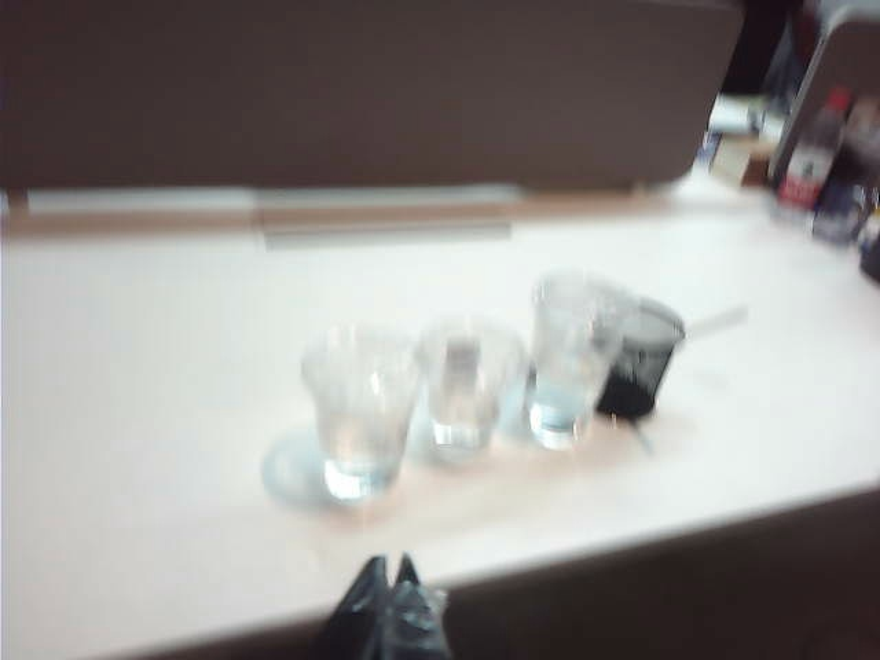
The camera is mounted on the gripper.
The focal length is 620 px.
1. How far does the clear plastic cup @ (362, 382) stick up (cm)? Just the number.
12.6
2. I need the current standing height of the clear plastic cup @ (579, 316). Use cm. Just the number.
14.8
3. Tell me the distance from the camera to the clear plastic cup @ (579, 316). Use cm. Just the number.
52.3
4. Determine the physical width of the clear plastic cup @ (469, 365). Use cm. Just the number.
7.2
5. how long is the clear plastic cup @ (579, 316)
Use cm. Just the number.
15.8
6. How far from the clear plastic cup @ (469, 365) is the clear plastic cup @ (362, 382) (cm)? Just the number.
10.3
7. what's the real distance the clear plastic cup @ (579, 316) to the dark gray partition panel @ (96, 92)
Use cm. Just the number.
69.7
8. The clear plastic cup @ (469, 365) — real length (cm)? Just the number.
11.7
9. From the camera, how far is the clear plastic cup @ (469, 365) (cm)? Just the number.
51.7
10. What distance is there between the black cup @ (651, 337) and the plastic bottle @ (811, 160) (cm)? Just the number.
71.1
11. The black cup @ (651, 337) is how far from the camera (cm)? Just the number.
60.1
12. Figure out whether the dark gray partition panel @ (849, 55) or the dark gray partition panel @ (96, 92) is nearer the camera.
dark gray partition panel @ (96, 92)
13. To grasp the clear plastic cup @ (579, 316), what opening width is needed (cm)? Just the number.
7.1
